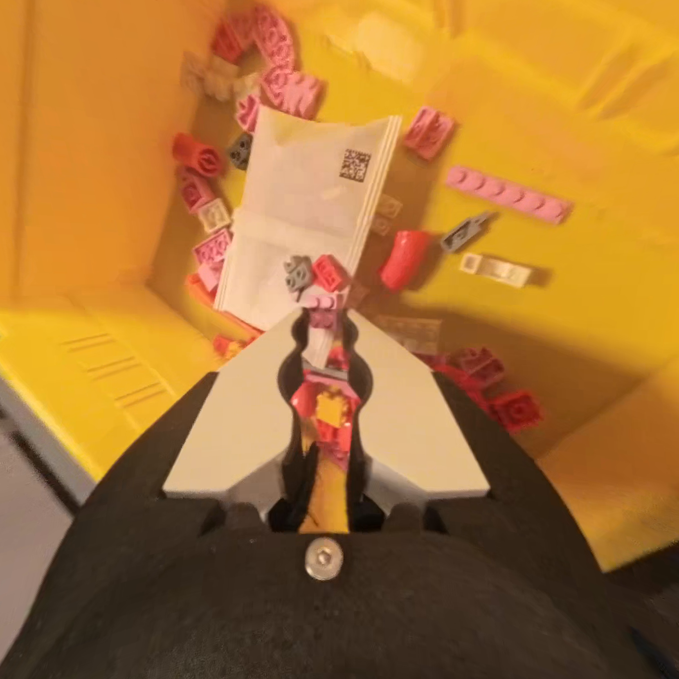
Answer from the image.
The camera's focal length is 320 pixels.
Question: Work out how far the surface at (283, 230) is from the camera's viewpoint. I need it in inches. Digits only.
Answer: 6.2

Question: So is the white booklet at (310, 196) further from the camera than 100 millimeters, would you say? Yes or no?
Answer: yes

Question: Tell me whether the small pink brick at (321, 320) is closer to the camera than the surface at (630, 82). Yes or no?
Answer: no

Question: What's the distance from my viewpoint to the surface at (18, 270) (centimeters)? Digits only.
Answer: 16.7

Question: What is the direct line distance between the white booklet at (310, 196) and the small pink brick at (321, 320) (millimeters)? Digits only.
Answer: 59

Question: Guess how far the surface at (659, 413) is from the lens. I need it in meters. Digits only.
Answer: 0.119

